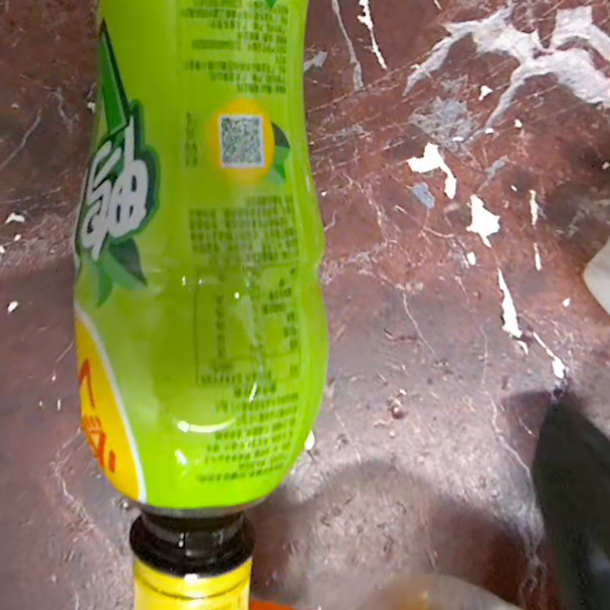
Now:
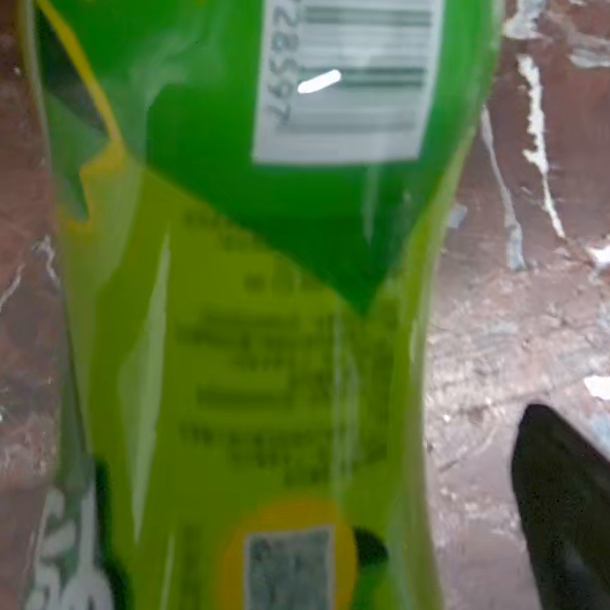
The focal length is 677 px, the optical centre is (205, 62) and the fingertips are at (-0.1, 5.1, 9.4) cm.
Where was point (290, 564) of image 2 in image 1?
[242, 132]
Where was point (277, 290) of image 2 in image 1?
out of view
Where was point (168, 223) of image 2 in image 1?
out of view
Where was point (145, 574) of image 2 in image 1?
[167, 145]
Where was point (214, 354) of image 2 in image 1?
[200, 21]
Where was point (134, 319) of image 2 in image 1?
[157, 12]
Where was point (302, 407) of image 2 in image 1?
[244, 50]
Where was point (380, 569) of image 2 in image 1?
[285, 151]
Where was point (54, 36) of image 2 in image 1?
out of view
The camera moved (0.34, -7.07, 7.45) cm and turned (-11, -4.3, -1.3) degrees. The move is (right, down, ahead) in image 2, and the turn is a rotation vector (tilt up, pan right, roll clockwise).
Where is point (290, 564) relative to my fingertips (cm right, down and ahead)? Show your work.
Same point in image 1: (242, 132)
Lens distortion: small
With the camera's turn undone = (242, 132) rotated by (11, 4.3, 1.3) degrees = (293, 3)
Shift in y = 3 - 564 = -561 px
Pixels from centre = 3 - 62 = -59 px
Depth = (focal length × move down - pixels from centre × move ahead) / shift = (677 × (-7.07) - (-59) × 7.45) / (-561) = (-4786.39 - (-439.55)) / (-561) = -4346.84 / (-561) = 7.7 cm
Right of the camera ≈ 1.0 cm
Down from the camera ≈ 5.4 cm
From the fingertips = (right, down, depth) - fingertips = (1.0, 5.4, 7.7) - (-0.1, 5.1, 9.4) = (1.1, 0.3, -1.7) cm
If I closed now, would that point be between the fingertips? yes
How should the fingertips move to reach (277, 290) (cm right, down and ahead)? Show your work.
Same point in image 1: out of view, so can't triangulate
Depth by eye ≈ 7.5 cm
Right of the camera = (x - centre x) × depth / focal length = (277 - 205) × 7.5 / 677 = 0.8 cm
Down from the camera = (y - centre y) × depth / focal length = (290 - 62) × 7.5 / 677 = 2.5 cm
From the fingertips = (right, down, depth) - fingertips = (0.8, 2.5, 7.5) - (-0.1, 5.1, 9.4) = (0.9, -2.6, -1.9) cm
If I closed now, would that point be between the fingertips? no
